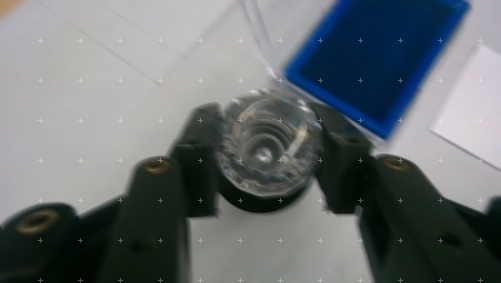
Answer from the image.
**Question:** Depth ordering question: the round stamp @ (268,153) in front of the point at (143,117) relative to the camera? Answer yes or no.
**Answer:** Yes

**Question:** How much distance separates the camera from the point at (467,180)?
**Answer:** 169 millimetres

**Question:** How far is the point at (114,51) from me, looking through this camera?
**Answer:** 208 millimetres

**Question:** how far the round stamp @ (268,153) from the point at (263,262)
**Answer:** 91 millimetres

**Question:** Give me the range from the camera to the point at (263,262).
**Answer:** 158 millimetres

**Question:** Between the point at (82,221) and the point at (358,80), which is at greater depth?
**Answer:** The point at (358,80)

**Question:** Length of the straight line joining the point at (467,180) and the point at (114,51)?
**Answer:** 278 millimetres

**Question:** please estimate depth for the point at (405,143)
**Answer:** 178 millimetres

